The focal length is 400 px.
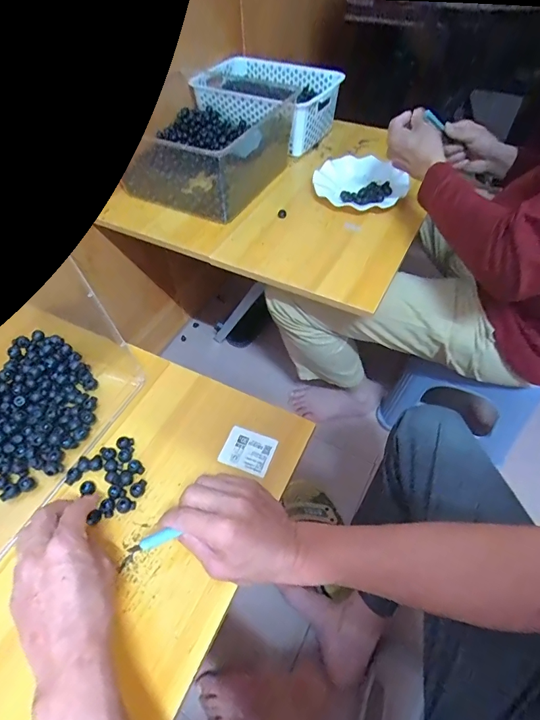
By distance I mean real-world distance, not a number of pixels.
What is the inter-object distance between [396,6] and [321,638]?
1.440 meters

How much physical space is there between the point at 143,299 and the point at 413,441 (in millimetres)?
783

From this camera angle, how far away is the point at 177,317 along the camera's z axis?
118.2 cm

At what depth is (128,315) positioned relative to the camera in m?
1.083

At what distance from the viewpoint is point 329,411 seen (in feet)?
3.426

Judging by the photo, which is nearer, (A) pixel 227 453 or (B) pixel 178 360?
(A) pixel 227 453

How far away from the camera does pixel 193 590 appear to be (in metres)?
0.387

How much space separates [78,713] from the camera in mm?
262

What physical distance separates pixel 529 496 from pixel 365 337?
0.912m

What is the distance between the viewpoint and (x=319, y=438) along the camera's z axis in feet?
3.291

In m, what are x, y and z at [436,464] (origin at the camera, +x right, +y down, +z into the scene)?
(0.245, 0.154, 0.582)

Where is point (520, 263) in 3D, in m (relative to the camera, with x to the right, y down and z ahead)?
(0.300, -0.115, 0.473)

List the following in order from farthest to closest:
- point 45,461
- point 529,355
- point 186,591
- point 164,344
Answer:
1. point 164,344
2. point 529,355
3. point 45,461
4. point 186,591

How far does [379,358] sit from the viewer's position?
945 millimetres

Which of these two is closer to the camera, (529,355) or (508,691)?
(508,691)

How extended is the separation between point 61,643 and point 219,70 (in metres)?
1.121

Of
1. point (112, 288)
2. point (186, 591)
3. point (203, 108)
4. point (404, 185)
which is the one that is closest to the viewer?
point (186, 591)

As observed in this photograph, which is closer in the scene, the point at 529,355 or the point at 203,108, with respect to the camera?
the point at 529,355

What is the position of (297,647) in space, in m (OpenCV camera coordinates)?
(0.048, 0.509, 0.700)

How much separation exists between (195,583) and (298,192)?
26.82 inches

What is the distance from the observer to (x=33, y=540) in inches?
13.44

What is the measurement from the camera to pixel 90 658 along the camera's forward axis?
285mm

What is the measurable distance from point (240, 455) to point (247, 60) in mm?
974
